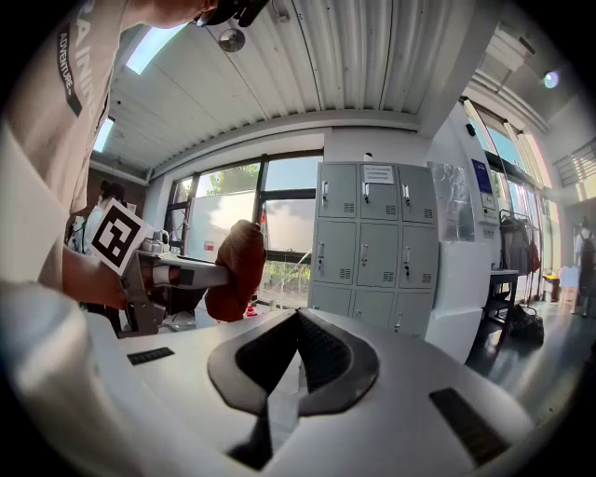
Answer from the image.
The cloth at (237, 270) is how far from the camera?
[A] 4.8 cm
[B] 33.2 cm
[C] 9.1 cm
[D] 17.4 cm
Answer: D
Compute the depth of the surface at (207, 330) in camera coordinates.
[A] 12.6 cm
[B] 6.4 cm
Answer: B
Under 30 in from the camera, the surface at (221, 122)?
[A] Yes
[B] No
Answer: B
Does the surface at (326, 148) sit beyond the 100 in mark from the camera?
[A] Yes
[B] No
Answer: B
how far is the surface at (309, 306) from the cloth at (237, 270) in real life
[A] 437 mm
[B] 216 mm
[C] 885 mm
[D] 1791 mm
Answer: C
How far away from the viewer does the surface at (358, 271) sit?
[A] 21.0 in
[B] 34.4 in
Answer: B
